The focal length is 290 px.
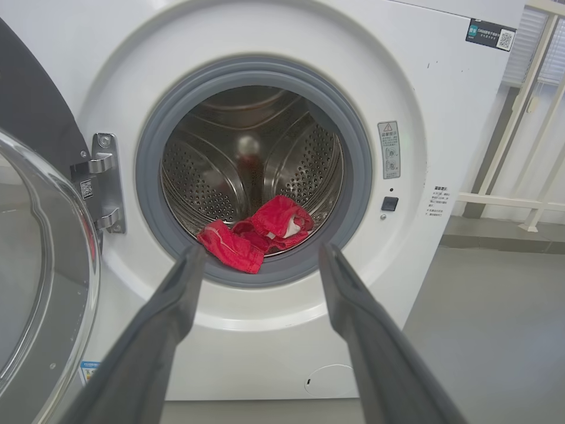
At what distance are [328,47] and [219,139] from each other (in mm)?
410

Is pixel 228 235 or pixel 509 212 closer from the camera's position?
pixel 228 235

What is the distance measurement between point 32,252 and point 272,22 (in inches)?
13.27

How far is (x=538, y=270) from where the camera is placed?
1.201 metres

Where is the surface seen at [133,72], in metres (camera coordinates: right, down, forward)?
(-0.170, -0.160, 0.311)

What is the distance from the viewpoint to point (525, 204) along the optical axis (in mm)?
1345

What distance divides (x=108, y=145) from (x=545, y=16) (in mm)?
1437

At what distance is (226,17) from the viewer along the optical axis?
0.995 ft

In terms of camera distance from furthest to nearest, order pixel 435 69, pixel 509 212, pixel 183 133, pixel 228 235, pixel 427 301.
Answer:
pixel 509 212 → pixel 427 301 → pixel 183 133 → pixel 228 235 → pixel 435 69

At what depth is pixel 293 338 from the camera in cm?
49.2

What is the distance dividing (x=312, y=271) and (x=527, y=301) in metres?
0.984

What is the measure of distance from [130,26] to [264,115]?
0.389 metres

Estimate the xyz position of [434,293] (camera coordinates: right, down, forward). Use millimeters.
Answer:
(503, 271, 1001)

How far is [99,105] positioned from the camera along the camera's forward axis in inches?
12.42

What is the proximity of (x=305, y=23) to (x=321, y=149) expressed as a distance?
1.302ft

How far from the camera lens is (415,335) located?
2.619 feet

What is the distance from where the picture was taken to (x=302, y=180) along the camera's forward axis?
0.733 m

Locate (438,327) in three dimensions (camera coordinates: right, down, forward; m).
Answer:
(0.438, 0.327, 0.849)

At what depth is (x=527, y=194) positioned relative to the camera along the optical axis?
1349mm

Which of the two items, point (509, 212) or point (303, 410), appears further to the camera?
point (509, 212)

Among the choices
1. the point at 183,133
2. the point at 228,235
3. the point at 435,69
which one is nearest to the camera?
the point at 435,69

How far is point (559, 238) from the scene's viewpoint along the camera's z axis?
1.332m

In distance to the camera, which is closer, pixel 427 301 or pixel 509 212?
pixel 427 301
